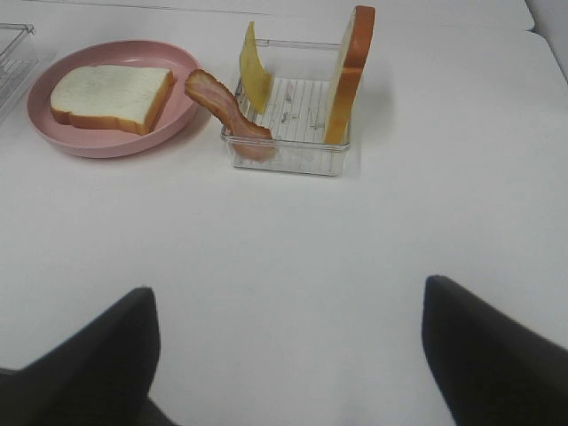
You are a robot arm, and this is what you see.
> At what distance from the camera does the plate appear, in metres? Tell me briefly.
0.509 m or so.
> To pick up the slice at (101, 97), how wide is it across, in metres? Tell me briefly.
roughly 0.134 m
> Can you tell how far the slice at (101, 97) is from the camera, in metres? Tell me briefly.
Estimated at 0.524 m.
